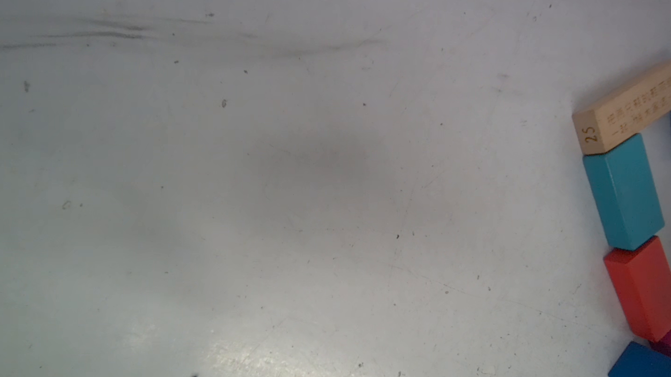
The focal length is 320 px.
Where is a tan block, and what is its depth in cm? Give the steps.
Location: (632, 105)
Edges: (623, 85), (647, 125)
Span in the image = sqrt((647 - 623)^2 + (125 - 85)^2) = 47 px
Physical span: about 2.7 cm
Distance = focal length * physical span / span in the image = 320 * 2.7 / 47 = 18.4 cm
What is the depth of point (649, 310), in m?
0.195
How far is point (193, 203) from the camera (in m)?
0.140
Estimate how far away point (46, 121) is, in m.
0.124
